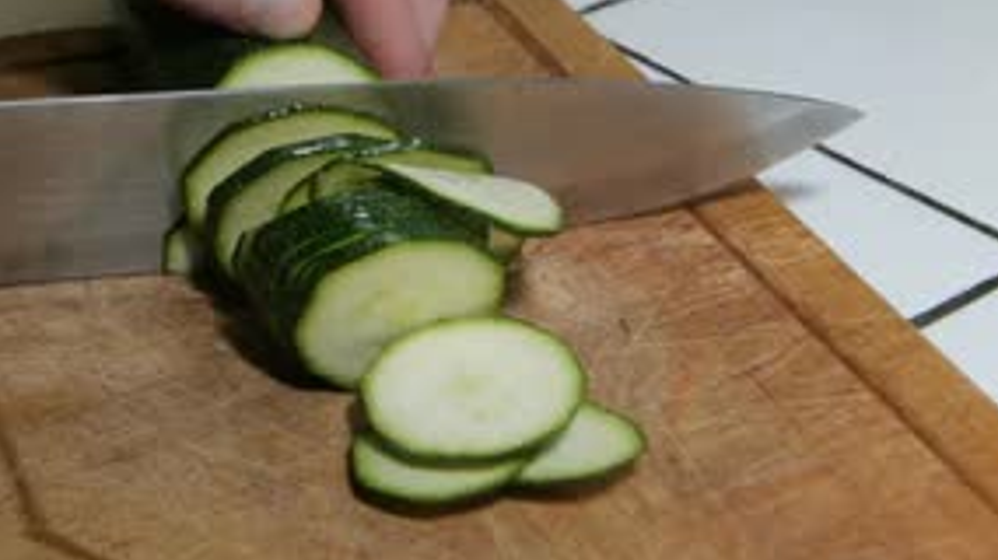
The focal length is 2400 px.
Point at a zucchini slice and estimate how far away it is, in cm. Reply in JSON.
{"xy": [365, 274], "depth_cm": 46.0}
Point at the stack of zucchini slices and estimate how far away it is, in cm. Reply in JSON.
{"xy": [393, 288], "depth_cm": 46.5}
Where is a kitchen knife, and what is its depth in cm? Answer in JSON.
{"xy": [141, 152], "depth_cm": 49.8}
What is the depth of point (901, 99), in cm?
58.2
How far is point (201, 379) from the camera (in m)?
0.481
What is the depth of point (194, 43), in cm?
53.1
